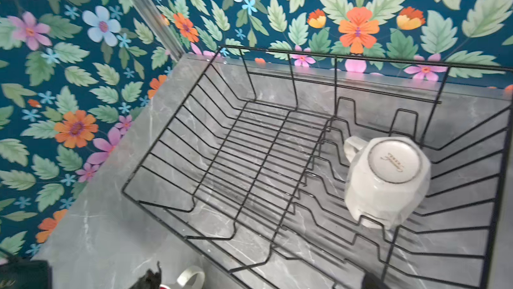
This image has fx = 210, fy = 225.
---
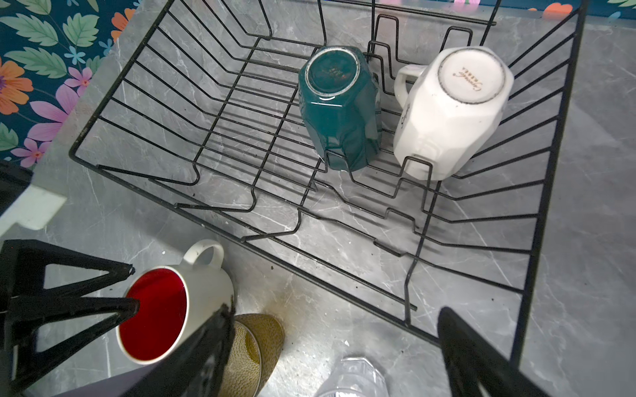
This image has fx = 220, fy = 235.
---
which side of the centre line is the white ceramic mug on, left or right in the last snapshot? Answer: Left
